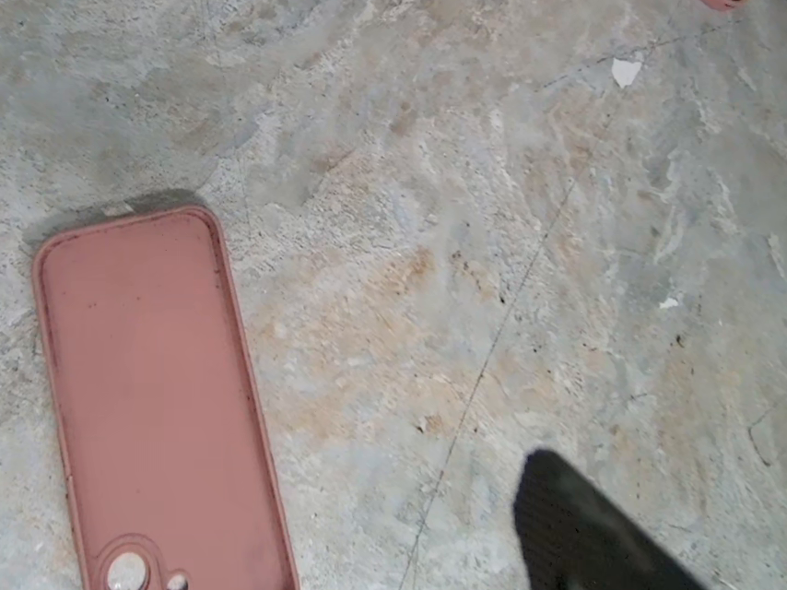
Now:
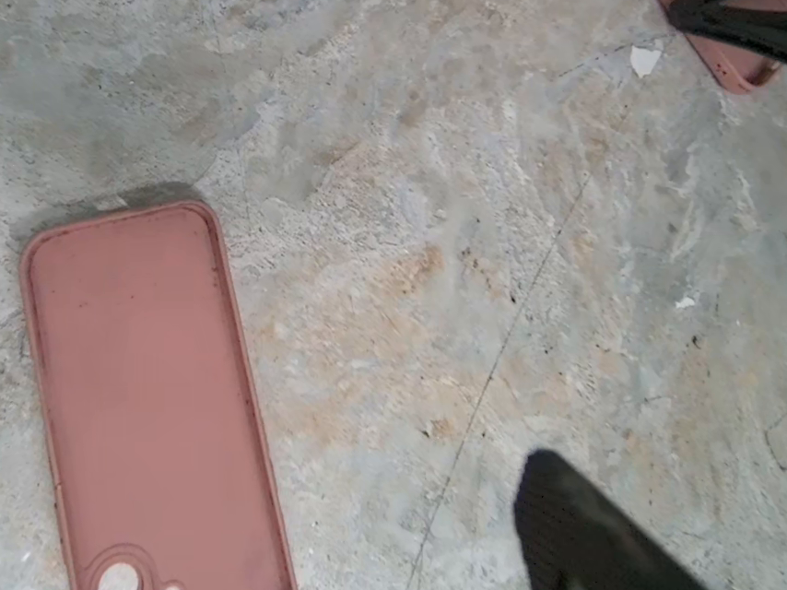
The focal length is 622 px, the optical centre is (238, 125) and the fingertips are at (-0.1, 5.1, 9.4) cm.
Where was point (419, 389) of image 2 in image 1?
[413, 386]
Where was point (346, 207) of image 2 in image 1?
[342, 213]
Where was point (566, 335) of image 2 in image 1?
[554, 335]
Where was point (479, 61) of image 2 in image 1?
[467, 73]
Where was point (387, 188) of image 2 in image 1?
[380, 194]
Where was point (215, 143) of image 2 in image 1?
[216, 152]
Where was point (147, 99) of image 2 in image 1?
[152, 110]
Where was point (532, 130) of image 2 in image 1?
[518, 138]
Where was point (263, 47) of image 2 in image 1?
[261, 61]
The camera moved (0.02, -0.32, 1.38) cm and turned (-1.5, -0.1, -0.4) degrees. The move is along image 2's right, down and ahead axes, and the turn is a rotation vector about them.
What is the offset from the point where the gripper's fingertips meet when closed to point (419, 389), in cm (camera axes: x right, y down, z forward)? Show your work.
In image 1: (413, 386)
Lens distortion: small
Corrected for the turn = (413, 386) rotated by (1.5, 0.1, 0.4) degrees = (411, 368)
Parallax in y = 368 - 389 = -21 px
Pixels from centre = 368 - 125 = 243 px
Depth = (focal length * move down - pixels from centre * move ahead) / parallax = (622 * (-0.32) - 243 * 1.38) / (-21) = (-199.04 - 335.34) / (-21) = -534.38 / (-21) = 25.4 cm
Right of the camera ≈ 7.4 cm
Down from the camera ≈ 10.1 cm
Offset = (right, down, depth) - fingertips = (7.4, 10.1, 25.4) - (-0.1, 5.1, 9.4) = (7.5, 5.0, 16.0) cm
Between the fingers? no
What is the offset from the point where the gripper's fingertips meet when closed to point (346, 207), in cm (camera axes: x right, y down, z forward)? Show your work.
In image 1: (342, 213)
Lens distortion: small, but non-square pixels can throw off triangulation
Depth ≈ 26.1 cm
Right of the camera ≈ 4.5 cm
Down from the camera ≈ 3.2 cm
Offset = (right, down, depth) - fingertips = (4.5, 3.2, 26.1) - (-0.1, 5.1, 9.4) = (4.6, -1.9, 16.7) cm
Between the fingers? no
